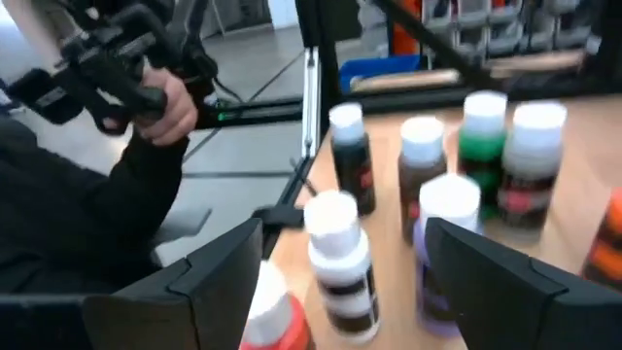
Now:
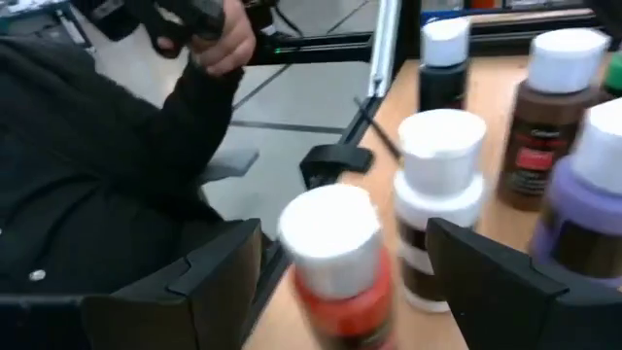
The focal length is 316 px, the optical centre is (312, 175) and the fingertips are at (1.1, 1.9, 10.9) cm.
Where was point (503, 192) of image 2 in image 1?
[406, 235]
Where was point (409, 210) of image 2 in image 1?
[319, 270]
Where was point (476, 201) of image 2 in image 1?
[365, 257]
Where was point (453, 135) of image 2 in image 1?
[338, 216]
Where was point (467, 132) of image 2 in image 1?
[347, 212]
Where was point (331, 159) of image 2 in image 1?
[272, 221]
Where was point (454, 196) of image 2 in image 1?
[346, 257]
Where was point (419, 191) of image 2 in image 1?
[322, 256]
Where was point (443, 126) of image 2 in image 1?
[331, 209]
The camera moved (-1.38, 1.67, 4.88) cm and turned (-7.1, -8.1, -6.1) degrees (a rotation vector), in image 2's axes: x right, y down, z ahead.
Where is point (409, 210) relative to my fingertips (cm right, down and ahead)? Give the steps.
Match in image 1: (319, 270)
Lens distortion: small
Corrected for the turn = (319, 270) rotated by (7.1, 8.1, 6.1) degrees = (355, 232)
Shift in x = 355 - 409 = -54 px
Pixels from centre = 355 - 312 = 43 px
Depth = (focal length * move right - pixels from centre * move ahead) / shift = (316 * (-1.38) - 43 * 4.88) / (-54) = (-436.08 - 209.84) / (-54) = -645.92 / (-54) = 12.0 cm
Right of the camera = (x - centre x) * depth / focal length = (409 - 312) * 12.0 / 316 = 3.7 cm
Down from the camera = (y - centre y) * depth / focal length = (210 - 175) * 12.0 / 316 = 1.3 cm
Offset = (right, down, depth) - fingertips = (3.7, 1.3, 12.0) - (1.1, 1.9, 10.9) = (2.6, -0.6, 1.1) cm
Between the fingers? maybe
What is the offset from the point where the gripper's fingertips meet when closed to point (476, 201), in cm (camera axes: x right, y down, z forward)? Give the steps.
Match in image 1: (365, 257)
Lens distortion: small
Corrected for the turn = (365, 257) rotated by (7.1, 8.1, 6.1) degrees = (403, 226)
Shift in x = 403 - 476 = -73 px
Pixels from centre = 403 - 312 = 91 px
Depth = (focal length * move right - pixels from centre * move ahead) / shift = (316 * (-1.38) - 91 * 4.88) / (-73) = (-436.08 - 444.08) / (-73) = -880.16 / (-73) = 12.1 cm
Right of the camera = (x - centre x) * depth / focal length = (476 - 312) * 12.1 / 316 = 6.3 cm
Down from the camera = (y - centre y) * depth / focal length = (201 - 175) * 12.1 / 316 = 1.0 cm
Offset = (right, down, depth) - fingertips = (6.3, 1.0, 12.1) - (1.1, 1.9, 10.9) = (5.2, -0.9, 1.2) cm
Between the fingers? no
